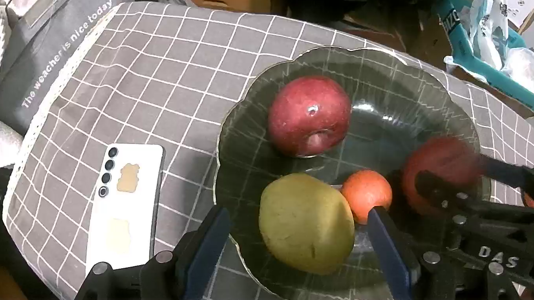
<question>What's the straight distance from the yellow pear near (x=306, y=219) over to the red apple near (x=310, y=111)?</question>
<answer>8 centimeters</answer>
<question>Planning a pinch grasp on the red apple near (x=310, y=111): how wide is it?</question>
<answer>7 centimeters</answer>
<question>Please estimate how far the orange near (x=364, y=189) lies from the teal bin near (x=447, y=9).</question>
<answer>53 centimeters</answer>
